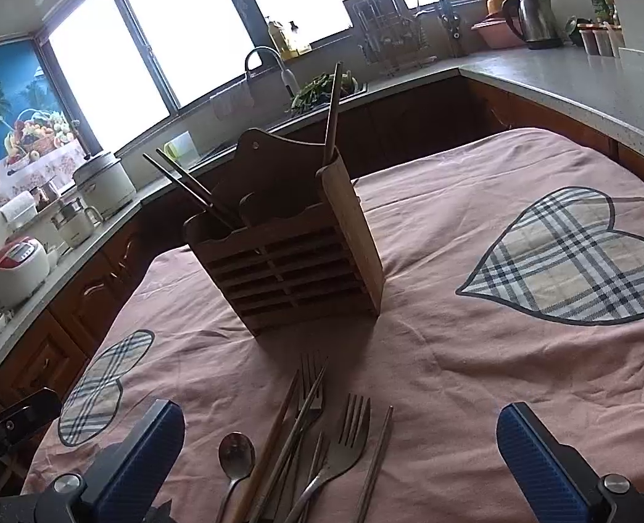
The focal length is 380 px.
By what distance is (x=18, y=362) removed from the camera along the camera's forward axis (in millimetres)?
821

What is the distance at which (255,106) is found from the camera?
181.2 centimetres

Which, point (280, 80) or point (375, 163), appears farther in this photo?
point (280, 80)

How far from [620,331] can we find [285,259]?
10.63 inches

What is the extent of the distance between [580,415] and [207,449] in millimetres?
276

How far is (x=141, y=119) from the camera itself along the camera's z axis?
2.11 m

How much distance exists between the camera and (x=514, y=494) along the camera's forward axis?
0.15 meters

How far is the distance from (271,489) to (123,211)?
1.65 m

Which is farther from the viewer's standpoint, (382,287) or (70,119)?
(70,119)

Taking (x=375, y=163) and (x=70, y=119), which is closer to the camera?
(x=375, y=163)

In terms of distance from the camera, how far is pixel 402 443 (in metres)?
0.21

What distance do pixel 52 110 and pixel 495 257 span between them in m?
2.65

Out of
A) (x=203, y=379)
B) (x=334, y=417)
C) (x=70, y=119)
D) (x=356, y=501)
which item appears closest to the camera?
(x=356, y=501)

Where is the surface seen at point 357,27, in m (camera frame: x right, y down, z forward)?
(0.142, -1.031, 1.434)

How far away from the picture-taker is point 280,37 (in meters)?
1.66

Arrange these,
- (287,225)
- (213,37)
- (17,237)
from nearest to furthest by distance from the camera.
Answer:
(287,225) < (17,237) < (213,37)

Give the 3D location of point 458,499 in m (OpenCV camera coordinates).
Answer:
(0.072, 0.126, 0.164)

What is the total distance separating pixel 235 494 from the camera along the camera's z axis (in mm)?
227

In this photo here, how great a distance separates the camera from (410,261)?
14.97 inches

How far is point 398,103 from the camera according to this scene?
1256mm

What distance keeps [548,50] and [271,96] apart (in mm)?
1289

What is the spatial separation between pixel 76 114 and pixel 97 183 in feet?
3.23

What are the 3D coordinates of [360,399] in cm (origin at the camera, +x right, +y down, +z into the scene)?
(2.6, 9.4, 24.7)
